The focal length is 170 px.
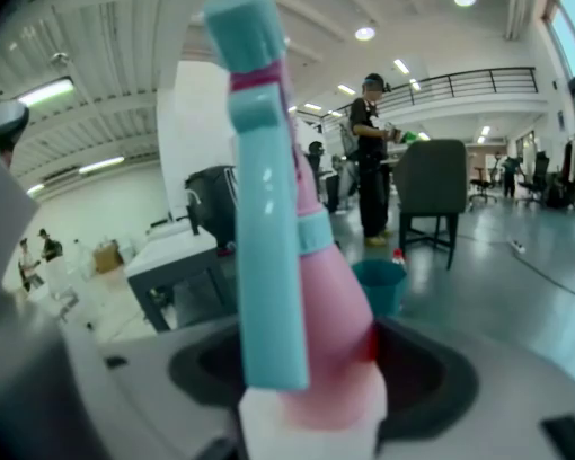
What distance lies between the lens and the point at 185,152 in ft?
7.61

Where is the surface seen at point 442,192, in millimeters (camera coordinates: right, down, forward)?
(785, -204, 640)

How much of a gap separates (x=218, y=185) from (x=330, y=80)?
6.87 metres

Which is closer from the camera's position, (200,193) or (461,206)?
(461,206)

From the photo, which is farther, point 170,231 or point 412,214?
point 170,231

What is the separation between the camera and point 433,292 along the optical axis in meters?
0.68

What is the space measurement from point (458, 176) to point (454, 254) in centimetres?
76.8

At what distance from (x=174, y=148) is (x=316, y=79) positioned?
22.008 feet

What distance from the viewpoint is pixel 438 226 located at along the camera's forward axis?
99.5 cm

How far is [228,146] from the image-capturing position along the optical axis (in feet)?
10.20

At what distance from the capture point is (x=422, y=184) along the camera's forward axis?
0.69 metres

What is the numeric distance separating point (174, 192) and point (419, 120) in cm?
643.8

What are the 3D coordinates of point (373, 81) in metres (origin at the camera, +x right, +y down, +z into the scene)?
(0.765, -1.457, 1.189)

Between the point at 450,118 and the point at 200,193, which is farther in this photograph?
the point at 450,118

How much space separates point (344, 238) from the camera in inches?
77.43

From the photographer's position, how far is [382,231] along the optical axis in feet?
5.11

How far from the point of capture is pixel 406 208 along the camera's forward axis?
78.3 centimetres

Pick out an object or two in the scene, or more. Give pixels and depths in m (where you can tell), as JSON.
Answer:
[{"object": "chair", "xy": [440, 193], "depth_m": 0.650}, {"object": "spray bottle", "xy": [308, 288]}, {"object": "teal bin", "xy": [382, 285]}]
